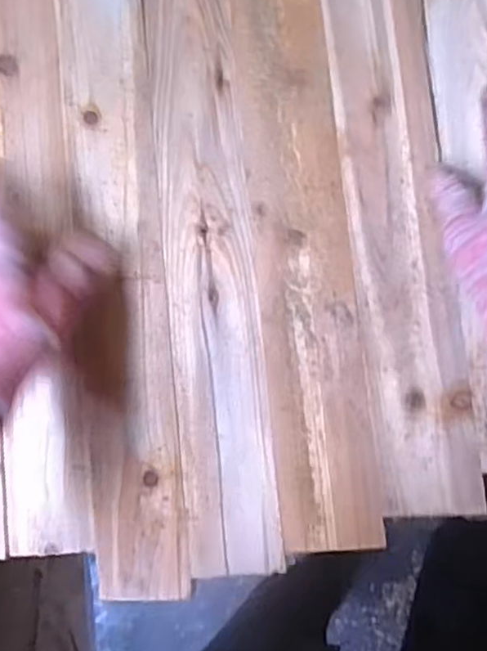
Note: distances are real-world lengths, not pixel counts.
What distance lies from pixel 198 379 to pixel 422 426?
16.7 centimetres

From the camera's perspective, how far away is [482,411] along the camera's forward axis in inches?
17.50

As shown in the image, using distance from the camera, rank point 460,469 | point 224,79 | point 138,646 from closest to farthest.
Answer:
point 460,469 < point 224,79 < point 138,646

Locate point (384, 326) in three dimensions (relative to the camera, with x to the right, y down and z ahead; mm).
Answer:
(103, 1, 459)

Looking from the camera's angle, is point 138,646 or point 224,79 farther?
point 138,646

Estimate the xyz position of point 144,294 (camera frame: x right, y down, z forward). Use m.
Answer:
(-0.077, -0.024, 0.489)

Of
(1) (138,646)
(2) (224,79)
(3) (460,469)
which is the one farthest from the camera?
(1) (138,646)

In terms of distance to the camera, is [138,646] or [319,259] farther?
[138,646]

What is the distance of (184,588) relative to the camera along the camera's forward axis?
1.537 ft

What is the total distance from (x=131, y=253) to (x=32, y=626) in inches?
77.73

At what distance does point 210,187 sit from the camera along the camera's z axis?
488 millimetres

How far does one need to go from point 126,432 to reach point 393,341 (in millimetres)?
213

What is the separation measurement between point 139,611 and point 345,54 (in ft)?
3.725

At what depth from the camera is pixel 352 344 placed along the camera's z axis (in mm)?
461

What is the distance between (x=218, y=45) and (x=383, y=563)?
3.254 feet

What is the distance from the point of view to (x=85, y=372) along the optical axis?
1.620 ft

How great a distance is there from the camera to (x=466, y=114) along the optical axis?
1.512 ft

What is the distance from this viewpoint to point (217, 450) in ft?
1.552

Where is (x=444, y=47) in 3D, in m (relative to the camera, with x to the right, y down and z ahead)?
(0.152, -0.209, 0.469)

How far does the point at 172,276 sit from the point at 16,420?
0.167m

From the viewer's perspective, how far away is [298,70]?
485 mm

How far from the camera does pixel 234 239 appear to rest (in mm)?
482
